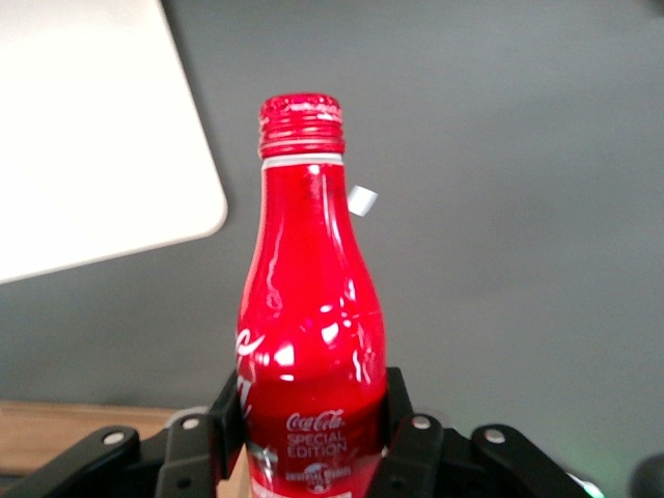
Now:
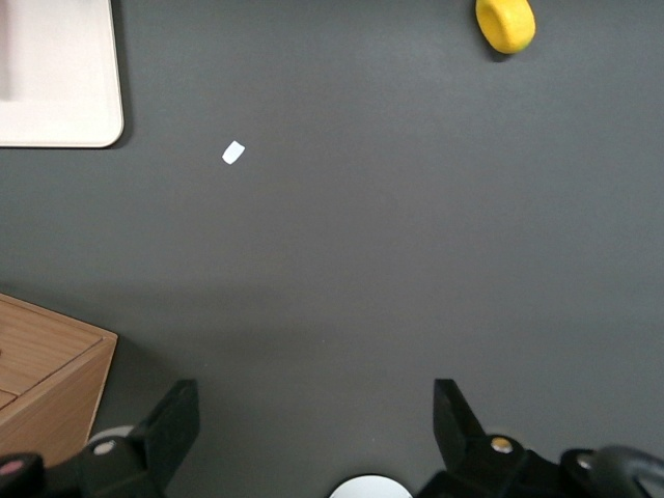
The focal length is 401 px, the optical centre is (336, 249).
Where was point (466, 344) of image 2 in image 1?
[634, 336]
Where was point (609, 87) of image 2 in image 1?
out of view
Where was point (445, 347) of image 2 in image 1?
[613, 343]
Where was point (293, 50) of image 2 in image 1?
[421, 55]
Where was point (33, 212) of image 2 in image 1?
[140, 320]
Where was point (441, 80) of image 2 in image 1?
[606, 52]
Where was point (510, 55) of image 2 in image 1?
out of view
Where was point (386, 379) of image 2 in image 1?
[553, 387]
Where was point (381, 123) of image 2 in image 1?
[536, 124]
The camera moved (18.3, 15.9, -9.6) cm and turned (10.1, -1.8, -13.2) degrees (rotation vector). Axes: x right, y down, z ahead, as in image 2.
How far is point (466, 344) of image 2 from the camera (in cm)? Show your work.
Same point in image 1: (634, 336)
Lens distortion: small
Corrected for the turn = (634, 336) rotated by (-10.1, 1.8, 13.2) degrees = (638, 492)
Shift in x = 638 − 466 = 172 px
Pixels from centre = 638 − 336 = 302 px
Depth = (focal length × move right − pixels from centre × move ahead) ÷ shift = (401 × 18.3 − 302 × (-9.6)) ÷ 172 = (7338.3 − (-2899.2)) ÷ 172 = 10237.5 ÷ 172 = 59.5 cm
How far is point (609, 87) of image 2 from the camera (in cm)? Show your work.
Same point in image 1: out of view, so can't triangulate
Depth by eye ≈ 51.6 cm
